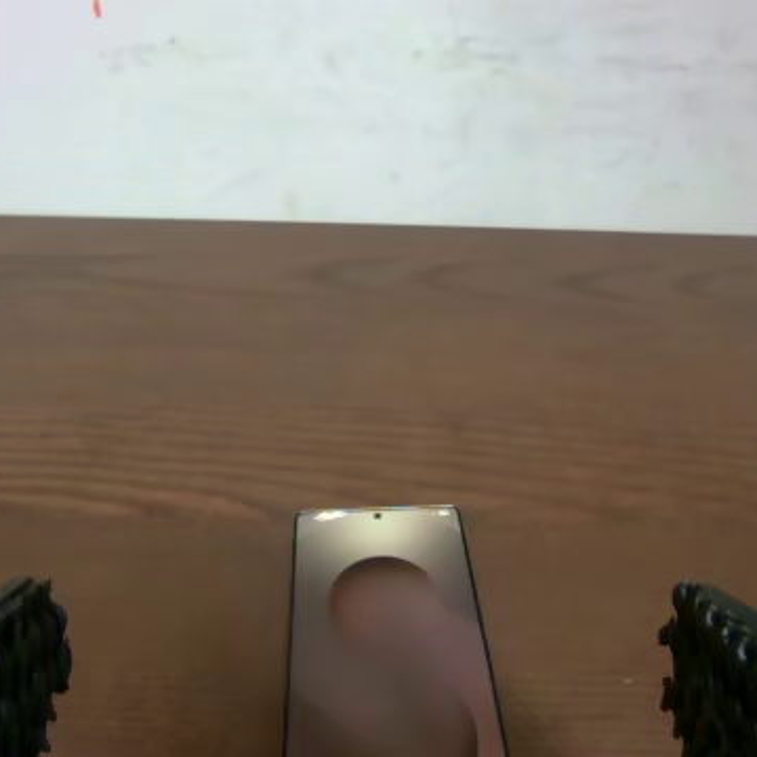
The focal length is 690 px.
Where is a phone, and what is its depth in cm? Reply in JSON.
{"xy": [392, 694], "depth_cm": 25.4}
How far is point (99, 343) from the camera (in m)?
0.436
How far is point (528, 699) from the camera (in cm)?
25.4
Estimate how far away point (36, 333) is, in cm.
44.5
